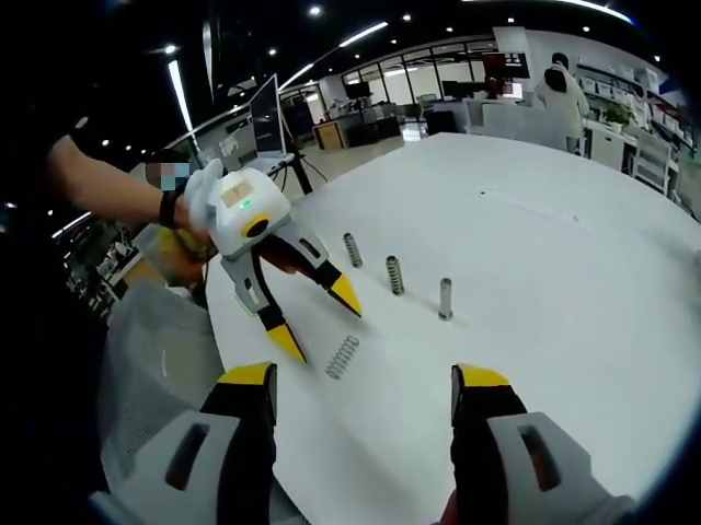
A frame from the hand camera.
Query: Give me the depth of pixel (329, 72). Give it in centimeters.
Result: roughly 468.5 centimeters
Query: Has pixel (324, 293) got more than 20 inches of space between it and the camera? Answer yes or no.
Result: no
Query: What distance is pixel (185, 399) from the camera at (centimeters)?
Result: roughly 21.8 centimeters
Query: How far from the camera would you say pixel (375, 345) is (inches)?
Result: roughly 10.1 inches
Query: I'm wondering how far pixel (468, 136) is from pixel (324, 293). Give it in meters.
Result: roughly 1.002 meters
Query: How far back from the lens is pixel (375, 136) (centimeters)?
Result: roughly 456.4 centimeters
